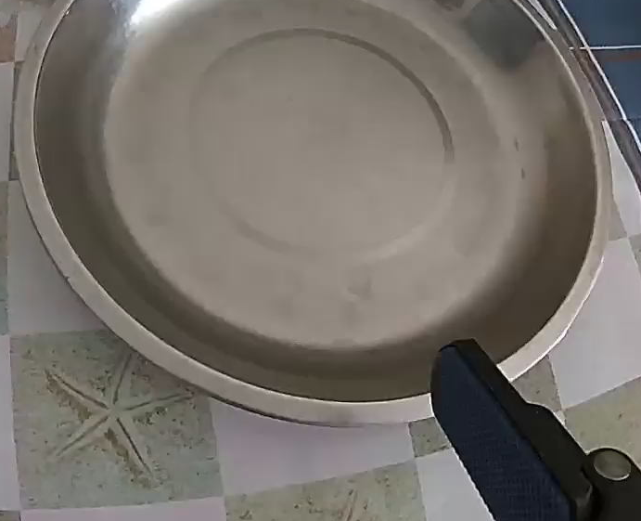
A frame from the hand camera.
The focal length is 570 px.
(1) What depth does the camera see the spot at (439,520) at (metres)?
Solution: 0.183 metres
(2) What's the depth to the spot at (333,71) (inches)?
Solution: 9.5 inches
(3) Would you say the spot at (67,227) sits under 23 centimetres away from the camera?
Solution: yes
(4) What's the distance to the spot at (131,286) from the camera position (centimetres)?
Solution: 17.3 centimetres
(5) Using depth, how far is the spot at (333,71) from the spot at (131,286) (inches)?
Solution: 5.2 inches
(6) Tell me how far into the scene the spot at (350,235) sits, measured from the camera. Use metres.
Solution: 0.214 metres
